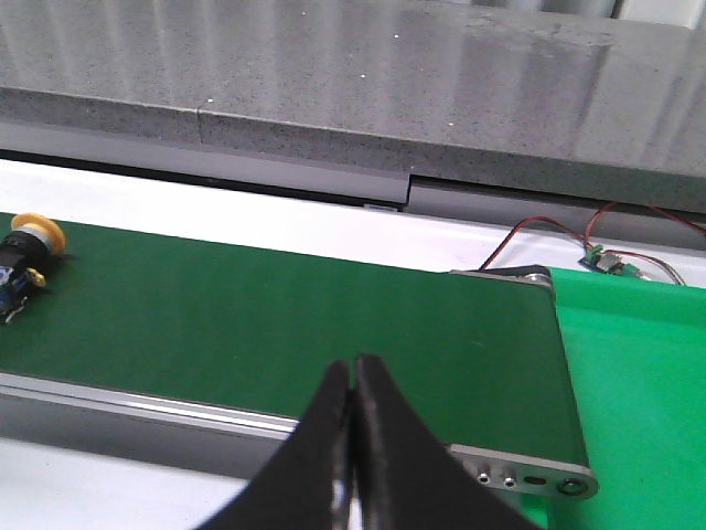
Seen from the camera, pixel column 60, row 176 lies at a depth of 627 mm.
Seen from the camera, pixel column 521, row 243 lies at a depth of 573 mm.
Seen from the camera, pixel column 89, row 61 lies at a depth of 656 mm.
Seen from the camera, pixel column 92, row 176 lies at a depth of 630 mm.
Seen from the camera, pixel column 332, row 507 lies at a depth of 64 mm.
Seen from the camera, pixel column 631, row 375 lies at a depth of 435 mm.
